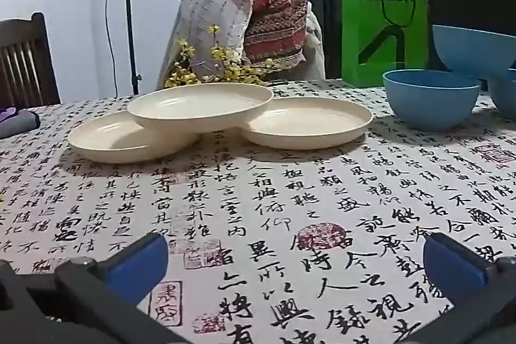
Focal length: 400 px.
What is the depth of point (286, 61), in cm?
138.1
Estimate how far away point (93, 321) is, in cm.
6.8
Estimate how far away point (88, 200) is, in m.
0.383
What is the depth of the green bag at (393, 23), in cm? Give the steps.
True size ≈ 19.6 cm
Edges: (341, 24), (427, 23)
Apparent size = √((427 - 341)² + (24 - 23)²) = 86 px
Distance = focal length × true size / apparent size = 400 × 19.6 / 86 = 91.2 cm
